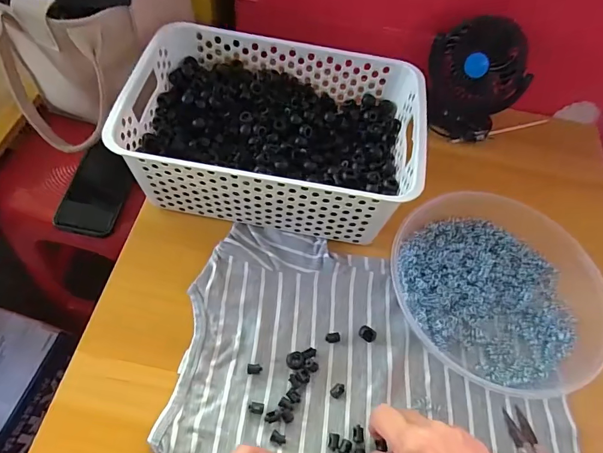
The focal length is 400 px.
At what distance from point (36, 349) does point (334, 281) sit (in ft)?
2.000

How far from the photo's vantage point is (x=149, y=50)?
0.441 metres

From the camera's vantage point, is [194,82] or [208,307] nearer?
[208,307]

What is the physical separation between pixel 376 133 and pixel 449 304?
21.7cm

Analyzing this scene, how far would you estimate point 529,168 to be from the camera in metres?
0.675

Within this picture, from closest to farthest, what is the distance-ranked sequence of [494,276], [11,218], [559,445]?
1. [559,445]
2. [494,276]
3. [11,218]

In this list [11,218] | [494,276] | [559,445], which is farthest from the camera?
[11,218]

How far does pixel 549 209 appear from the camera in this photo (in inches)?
25.86

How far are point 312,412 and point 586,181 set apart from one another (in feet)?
1.719

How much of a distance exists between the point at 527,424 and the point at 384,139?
0.336 metres

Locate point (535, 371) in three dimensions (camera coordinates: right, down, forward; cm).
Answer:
(23.4, 14.5, 40.3)

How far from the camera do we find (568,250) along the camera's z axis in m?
0.462

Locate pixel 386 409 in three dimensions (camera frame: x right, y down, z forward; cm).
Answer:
(7.2, 15.6, 33.5)

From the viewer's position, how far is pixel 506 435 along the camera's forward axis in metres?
0.381

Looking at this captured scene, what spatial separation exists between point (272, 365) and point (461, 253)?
9.67 inches

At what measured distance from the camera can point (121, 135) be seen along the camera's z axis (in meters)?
0.397

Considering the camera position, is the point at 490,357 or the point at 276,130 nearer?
the point at 490,357

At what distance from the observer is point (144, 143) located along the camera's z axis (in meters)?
0.432

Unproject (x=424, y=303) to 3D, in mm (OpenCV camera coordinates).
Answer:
(129, 81, 425)

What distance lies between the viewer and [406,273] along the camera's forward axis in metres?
0.441

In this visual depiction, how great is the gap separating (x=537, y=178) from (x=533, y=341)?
34.3cm

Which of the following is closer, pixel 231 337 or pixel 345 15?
pixel 231 337

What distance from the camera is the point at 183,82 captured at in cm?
47.9
